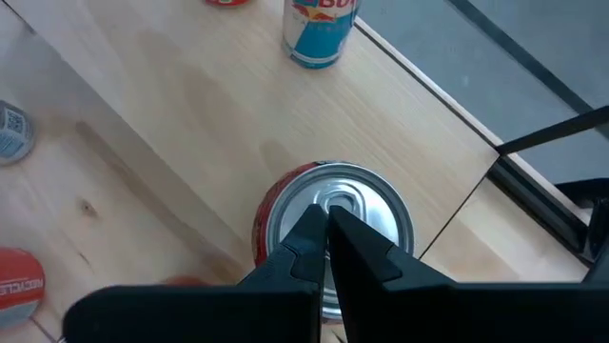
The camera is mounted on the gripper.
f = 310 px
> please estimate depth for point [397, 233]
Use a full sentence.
The camera's distance to point [397, 233] comes out to 121 mm.
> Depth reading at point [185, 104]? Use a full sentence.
From the lens, point [185, 104] is about 243 mm away.
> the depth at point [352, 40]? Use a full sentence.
In this image, the depth of point [352, 40] is roughly 266 mm.
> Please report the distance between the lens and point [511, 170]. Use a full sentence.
Measured from the camera, point [511, 170] is 283 mm away.
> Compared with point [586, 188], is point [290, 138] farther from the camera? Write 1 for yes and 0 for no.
0
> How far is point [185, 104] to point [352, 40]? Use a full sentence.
From point [185, 104] to point [352, 40] it is 150 mm.
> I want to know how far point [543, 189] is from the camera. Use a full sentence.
Point [543, 189] lies at roughly 282 mm from the camera.
